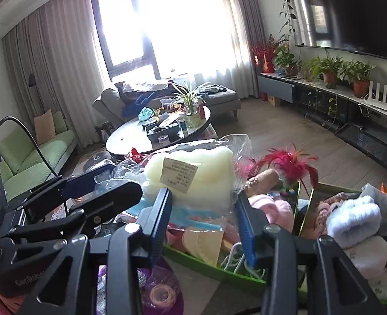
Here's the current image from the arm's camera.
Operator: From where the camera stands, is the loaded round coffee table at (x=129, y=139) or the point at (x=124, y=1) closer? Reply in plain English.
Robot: Between the loaded round coffee table at (x=129, y=139) and the point at (x=124, y=1), the one that comes first in depth is the loaded round coffee table at (x=129, y=139).
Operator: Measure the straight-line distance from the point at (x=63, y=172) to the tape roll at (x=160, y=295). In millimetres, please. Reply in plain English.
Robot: The point at (x=63, y=172) and the tape roll at (x=160, y=295) are 2358 millimetres apart.
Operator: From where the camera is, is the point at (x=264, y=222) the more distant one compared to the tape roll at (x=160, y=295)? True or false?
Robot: false
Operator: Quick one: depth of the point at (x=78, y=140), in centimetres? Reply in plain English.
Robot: From the lens, the point at (x=78, y=140) is about 237 centimetres away.
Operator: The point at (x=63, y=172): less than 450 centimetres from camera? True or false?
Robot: true
